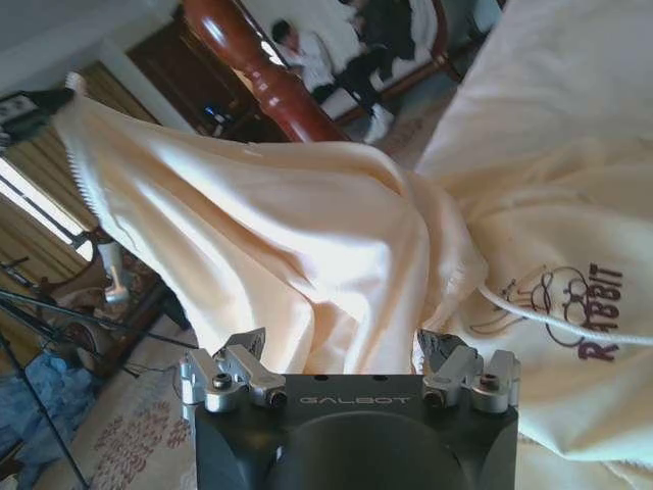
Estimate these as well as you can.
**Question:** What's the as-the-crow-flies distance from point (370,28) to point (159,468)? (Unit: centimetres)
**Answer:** About 335.5 centimetres

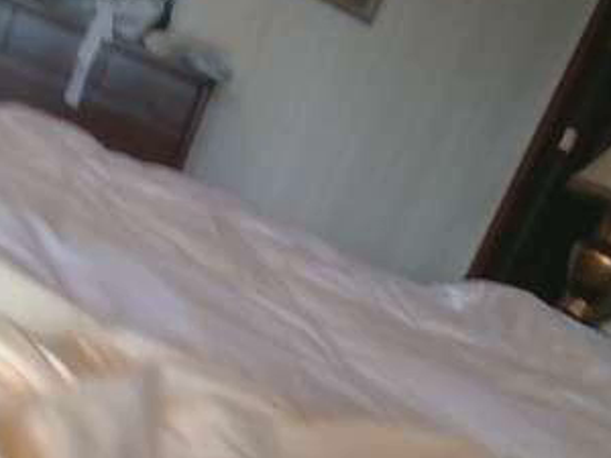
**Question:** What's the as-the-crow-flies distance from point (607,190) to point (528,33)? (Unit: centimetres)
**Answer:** About 151.4 centimetres

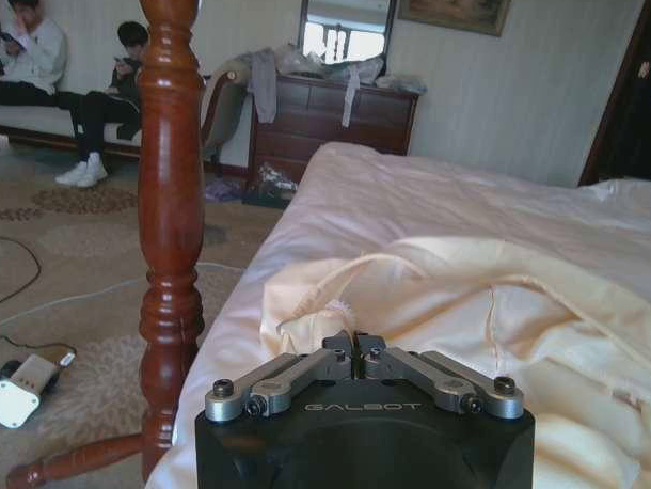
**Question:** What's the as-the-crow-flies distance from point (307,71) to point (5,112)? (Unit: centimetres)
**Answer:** About 210.2 centimetres

